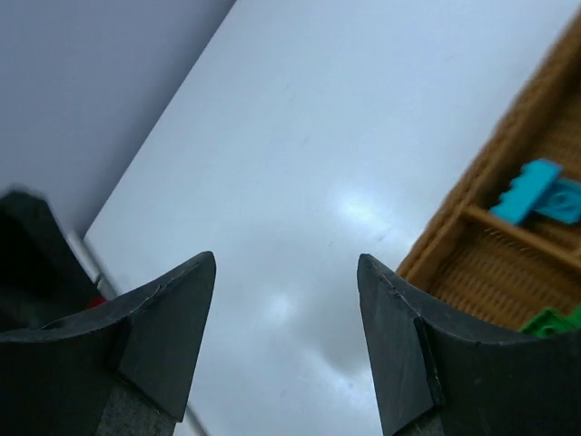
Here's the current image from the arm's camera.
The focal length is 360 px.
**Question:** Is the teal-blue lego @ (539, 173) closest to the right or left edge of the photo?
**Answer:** right

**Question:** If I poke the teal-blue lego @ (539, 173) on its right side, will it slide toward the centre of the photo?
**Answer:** yes

